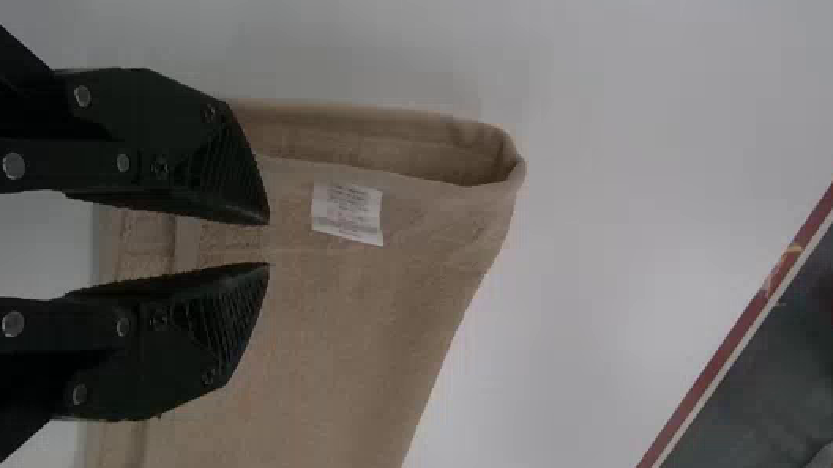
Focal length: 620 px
<question>Which is the closer of the two, the label seen at (347, 211) or the towel seen at (338, 328)? Return JSON.</question>
<answer>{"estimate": "label"}</answer>
<question>the label seen at (347, 211) how wide
(in cm) Return JSON.</question>
<answer>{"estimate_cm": 2.9}</answer>
